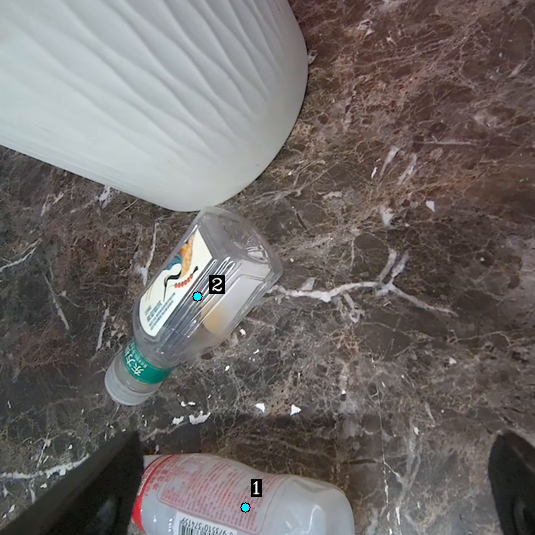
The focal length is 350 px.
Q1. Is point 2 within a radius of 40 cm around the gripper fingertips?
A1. yes

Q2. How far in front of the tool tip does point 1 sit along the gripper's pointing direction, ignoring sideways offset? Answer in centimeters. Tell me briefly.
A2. 4.9 cm ahead.

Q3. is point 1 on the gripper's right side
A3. no

